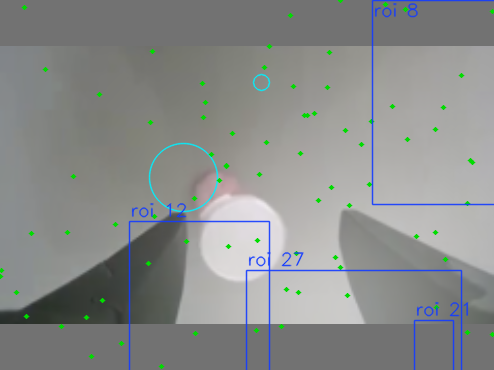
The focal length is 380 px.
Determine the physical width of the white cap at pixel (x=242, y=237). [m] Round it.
Just about 0.03 metres.

